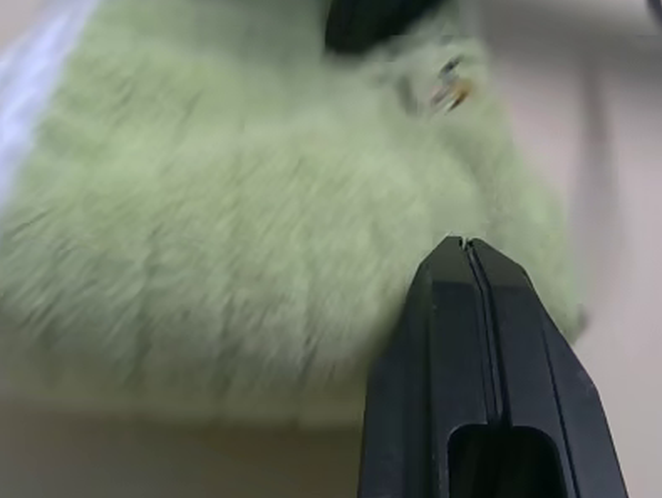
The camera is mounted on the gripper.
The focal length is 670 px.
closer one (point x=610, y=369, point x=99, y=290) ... point x=99, y=290
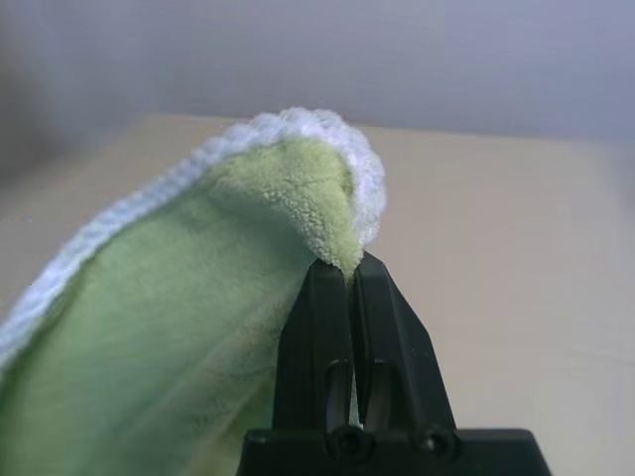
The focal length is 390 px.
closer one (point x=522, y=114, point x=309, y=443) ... point x=309, y=443
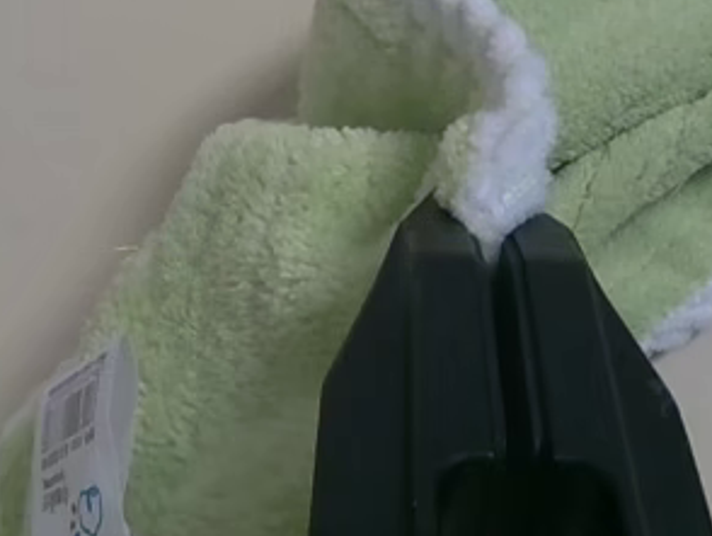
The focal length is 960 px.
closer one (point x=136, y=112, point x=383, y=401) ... point x=383, y=401
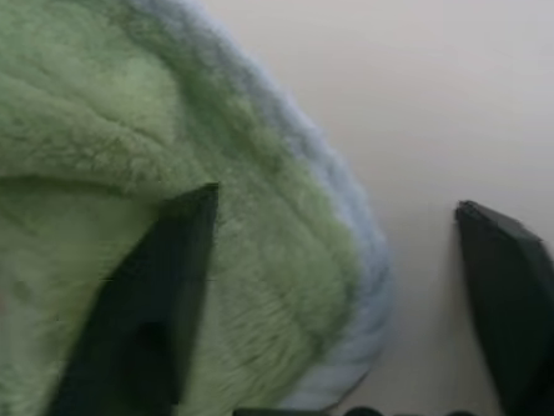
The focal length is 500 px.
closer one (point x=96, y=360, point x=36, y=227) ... point x=96, y=360
